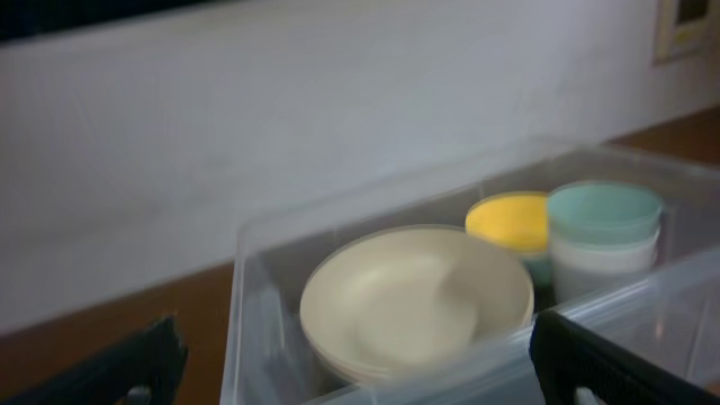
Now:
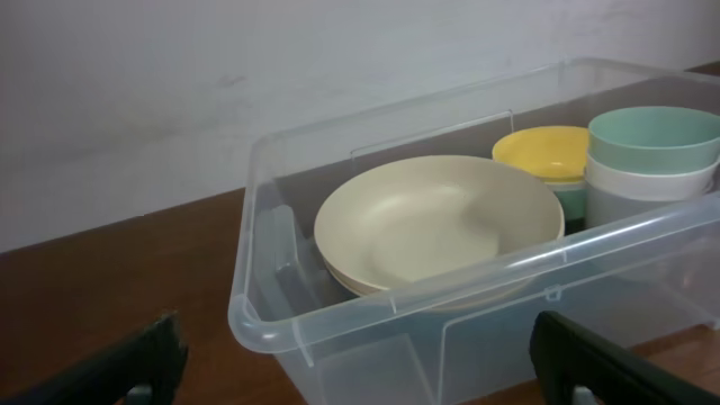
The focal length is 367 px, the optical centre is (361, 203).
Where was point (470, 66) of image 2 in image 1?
[441, 138]
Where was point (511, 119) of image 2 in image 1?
[480, 188]
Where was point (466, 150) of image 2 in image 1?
[441, 220]
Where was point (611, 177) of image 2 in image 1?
[569, 251]
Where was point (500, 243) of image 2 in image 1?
[477, 313]
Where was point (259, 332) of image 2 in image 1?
out of view
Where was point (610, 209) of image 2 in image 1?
[571, 281]
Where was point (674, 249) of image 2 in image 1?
[626, 323]
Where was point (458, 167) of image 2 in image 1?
[434, 239]
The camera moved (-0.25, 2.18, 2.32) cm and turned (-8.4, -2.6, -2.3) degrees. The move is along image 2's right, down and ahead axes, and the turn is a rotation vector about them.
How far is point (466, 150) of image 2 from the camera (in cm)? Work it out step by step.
Same point in image 1: (441, 220)
Lens distortion: small
Without the rotation = (441, 220) rotated by (8.4, 2.6, 2.3) degrees = (459, 170)
Shift in y = 170 − 150 = 20 px
Pixels from centre = 170 − 203 = -33 px
Depth = (focal length × move down − pixels from centre × move ahead) / shift = (367 × 2.18 − (-33) × 2.32) / 20 = (800.06 − (-76.56)) / 20 = 876.62 / 20 = 43.8 cm
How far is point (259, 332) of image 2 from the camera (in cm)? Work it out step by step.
Same point in image 1: out of view, so can't triangulate
Estimated depth ≈ 15.6 cm
